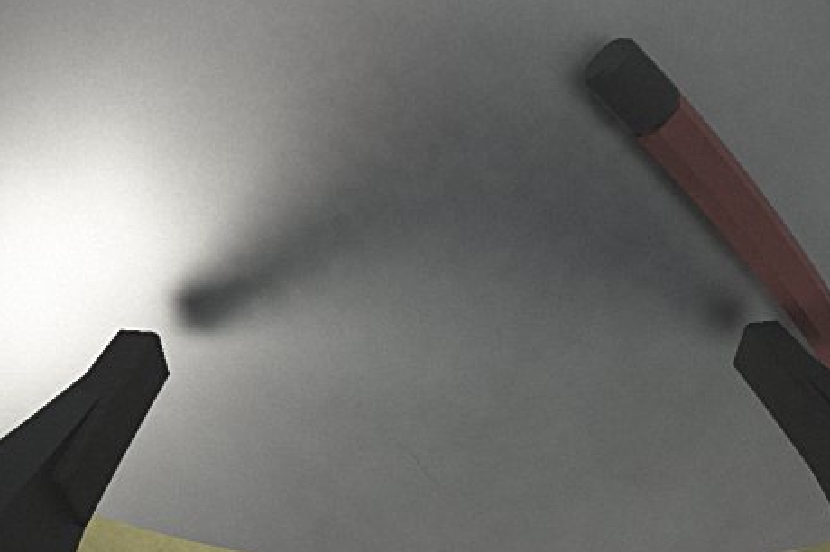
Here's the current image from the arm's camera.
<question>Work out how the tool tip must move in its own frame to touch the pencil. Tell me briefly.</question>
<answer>About 40 millimeters right, 31 millimeters up and 4 millimeters back.</answer>
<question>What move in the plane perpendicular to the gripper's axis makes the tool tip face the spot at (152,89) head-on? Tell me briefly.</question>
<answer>About 52 millimeters left and 46 millimeters up.</answer>
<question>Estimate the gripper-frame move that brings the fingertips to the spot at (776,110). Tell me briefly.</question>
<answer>Roughly 54 millimeters right, 45 millimeters up and 5 millimeters forward.</answer>
